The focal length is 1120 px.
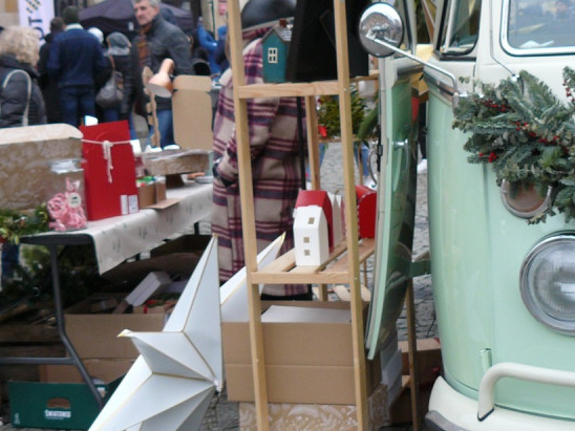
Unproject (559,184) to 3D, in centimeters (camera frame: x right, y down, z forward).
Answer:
(79, -9, 320)

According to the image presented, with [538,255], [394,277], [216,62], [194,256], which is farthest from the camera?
[216,62]

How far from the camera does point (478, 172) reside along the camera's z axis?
3389 mm

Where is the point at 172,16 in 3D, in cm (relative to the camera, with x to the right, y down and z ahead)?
(-186, -323, 1814)

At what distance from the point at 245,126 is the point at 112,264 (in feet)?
3.94

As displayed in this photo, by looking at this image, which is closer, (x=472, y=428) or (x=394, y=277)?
(x=472, y=428)

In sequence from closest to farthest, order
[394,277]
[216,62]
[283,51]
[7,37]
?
[394,277] < [283,51] < [7,37] < [216,62]

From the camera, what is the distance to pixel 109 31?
62.2 feet

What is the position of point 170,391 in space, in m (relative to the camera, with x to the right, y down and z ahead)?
(-0.43, 0.65, 4.18)

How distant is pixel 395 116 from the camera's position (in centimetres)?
376

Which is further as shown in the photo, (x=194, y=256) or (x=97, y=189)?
(x=194, y=256)

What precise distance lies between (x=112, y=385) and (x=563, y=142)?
8.83 feet

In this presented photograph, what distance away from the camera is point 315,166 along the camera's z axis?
4.82 m

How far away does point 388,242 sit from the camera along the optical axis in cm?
379

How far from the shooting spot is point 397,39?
3.51m

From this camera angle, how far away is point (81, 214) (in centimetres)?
497

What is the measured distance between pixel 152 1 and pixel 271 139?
618 cm

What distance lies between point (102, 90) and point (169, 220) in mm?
6220

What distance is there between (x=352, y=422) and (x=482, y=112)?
1.32 m

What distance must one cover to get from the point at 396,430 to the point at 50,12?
47.4 ft

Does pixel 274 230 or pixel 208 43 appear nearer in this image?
pixel 274 230

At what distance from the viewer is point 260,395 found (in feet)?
13.3

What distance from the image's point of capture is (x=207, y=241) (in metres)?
6.70
